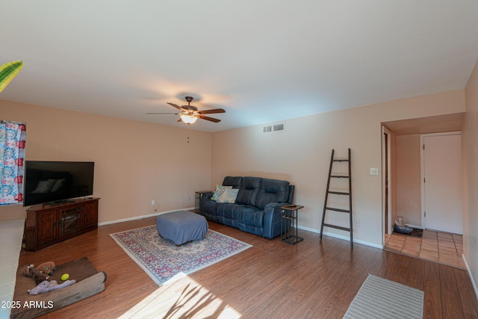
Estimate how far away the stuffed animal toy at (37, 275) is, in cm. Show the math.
Opposite edges: (24, 266), (44, 280)
Actual size ~ 28.0 cm
Apparent size = sqrt((44 - 24)**2 + (280 - 266)**2) = 24 px
Focal length ~ 200 px
Distance = focal length * actual size / apparent size = 200 * 28.0 / 24 = 233.3 cm
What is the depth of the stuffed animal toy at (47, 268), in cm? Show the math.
Opposite edges: (36, 267), (55, 267)
Actual size ~ 23.4 cm
Apparent size = 55 - 36 = 19 px
Distance = focal length * actual size / apparent size = 200 * 23.4 / 19 = 246.3 cm
